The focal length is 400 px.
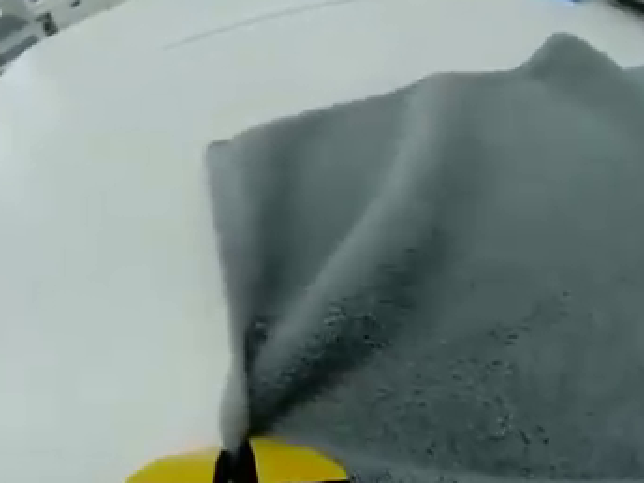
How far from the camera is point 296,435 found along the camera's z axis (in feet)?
0.379

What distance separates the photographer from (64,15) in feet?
5.927

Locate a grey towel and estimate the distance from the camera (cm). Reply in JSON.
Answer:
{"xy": [512, 311], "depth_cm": 13.3}

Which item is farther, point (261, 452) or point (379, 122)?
point (379, 122)

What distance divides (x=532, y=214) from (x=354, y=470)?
127mm

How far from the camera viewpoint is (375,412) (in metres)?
0.118

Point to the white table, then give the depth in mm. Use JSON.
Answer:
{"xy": [43, 272], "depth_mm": 181}

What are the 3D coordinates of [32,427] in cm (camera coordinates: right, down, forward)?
(-11.8, 7.9, 12.0)

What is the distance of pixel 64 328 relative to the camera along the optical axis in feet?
0.507

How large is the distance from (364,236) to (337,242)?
0.48 inches

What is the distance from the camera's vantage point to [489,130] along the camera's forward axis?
0.189m

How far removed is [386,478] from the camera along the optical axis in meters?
0.104

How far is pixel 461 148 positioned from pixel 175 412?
0.551 feet

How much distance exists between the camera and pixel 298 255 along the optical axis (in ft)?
0.514

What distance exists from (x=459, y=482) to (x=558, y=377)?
0.051 meters

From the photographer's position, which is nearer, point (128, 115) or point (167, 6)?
point (128, 115)

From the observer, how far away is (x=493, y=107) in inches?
7.89

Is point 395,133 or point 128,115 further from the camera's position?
point 128,115

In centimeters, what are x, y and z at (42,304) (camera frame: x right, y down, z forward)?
(-14.3, 3.1, 16.6)
